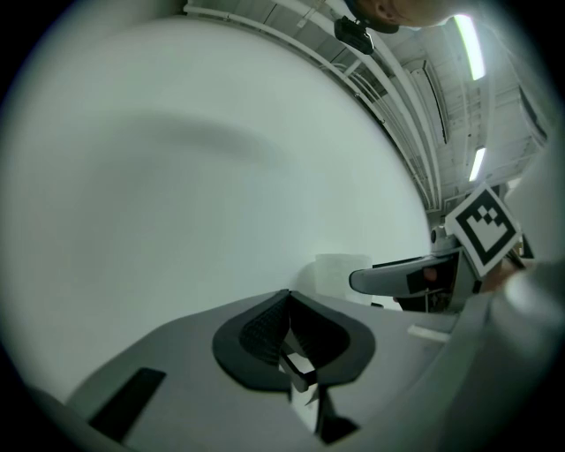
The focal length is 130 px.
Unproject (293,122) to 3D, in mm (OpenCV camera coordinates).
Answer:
(25, -257, 285)

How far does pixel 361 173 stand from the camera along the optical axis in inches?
16.61

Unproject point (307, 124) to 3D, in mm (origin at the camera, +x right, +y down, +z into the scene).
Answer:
(67, -279, 315)

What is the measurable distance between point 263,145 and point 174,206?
18.3 centimetres

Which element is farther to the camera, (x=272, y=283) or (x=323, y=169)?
(x=323, y=169)

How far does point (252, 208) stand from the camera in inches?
7.77

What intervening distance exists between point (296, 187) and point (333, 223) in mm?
117

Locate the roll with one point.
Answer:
(343, 275)

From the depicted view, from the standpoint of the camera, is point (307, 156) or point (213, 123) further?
point (307, 156)

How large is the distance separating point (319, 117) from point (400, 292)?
490mm

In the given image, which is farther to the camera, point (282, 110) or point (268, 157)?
point (282, 110)

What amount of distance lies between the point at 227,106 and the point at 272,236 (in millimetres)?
270

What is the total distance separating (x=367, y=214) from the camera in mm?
387

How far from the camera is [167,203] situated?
0.137m

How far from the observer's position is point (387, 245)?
1.466 ft

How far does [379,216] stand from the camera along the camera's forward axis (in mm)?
440

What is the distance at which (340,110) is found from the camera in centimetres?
48.7

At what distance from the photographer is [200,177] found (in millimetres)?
164
